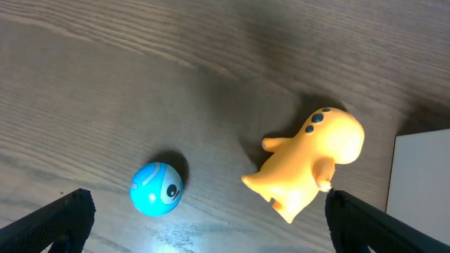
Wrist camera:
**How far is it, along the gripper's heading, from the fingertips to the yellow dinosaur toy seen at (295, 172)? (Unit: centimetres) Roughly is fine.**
13 centimetres.

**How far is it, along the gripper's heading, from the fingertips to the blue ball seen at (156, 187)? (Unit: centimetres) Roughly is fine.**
13 centimetres.

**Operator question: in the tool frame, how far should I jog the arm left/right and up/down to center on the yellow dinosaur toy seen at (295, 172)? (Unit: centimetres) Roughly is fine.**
Right: 9 centimetres, down: 9 centimetres.

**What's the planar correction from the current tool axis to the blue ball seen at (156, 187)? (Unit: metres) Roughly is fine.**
Left: 0.05 metres, down: 0.11 metres.

